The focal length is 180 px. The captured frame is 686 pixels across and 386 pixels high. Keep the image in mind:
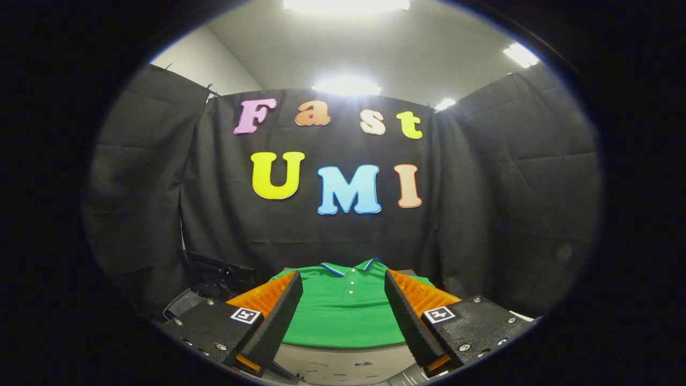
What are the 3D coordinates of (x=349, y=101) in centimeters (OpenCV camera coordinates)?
(0.7, -79.0, 105.1)

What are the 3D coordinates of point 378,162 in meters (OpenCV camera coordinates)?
(0.177, -0.253, 0.993)

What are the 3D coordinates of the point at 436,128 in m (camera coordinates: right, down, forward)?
(0.634, -0.590, 1.050)

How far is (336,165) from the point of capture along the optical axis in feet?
3.227

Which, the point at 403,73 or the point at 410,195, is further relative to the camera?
the point at 403,73

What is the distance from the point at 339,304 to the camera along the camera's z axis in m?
0.285

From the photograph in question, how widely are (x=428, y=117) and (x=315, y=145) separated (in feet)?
2.835

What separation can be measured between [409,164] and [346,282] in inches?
34.32

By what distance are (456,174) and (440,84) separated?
2.255 meters

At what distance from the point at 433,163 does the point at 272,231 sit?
3.544 feet

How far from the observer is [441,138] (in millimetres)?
1020

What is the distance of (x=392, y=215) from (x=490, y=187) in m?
0.583

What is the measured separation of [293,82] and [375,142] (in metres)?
2.213

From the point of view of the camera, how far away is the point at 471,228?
75.4 centimetres

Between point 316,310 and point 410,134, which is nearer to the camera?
point 316,310

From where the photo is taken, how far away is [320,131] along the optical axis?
1.004 m

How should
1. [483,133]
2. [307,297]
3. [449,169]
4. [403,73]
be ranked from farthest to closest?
[403,73] → [449,169] → [483,133] → [307,297]

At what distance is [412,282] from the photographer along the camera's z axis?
11.8 cm

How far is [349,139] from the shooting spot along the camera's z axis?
1004 mm

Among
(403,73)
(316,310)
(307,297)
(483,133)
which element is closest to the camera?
(316,310)

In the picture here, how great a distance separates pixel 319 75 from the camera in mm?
1937

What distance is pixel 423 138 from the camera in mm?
1039

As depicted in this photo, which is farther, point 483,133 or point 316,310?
point 483,133
